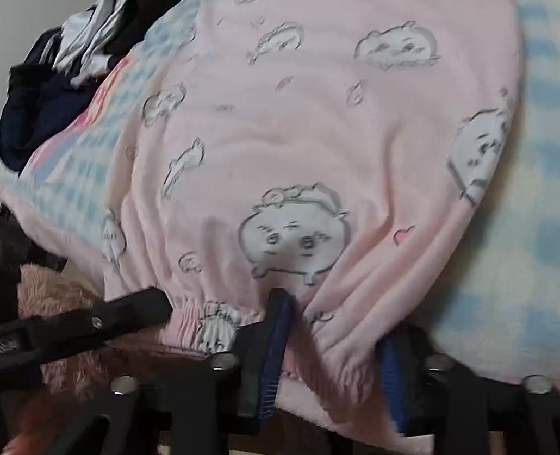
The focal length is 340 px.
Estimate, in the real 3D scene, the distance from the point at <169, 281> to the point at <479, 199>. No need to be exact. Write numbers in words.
Fourteen centimetres.
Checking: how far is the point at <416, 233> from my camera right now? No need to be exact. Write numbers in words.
Nine centimetres.
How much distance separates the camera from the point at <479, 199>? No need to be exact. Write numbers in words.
Nine centimetres.
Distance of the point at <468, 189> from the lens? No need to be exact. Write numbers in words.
Nine centimetres.
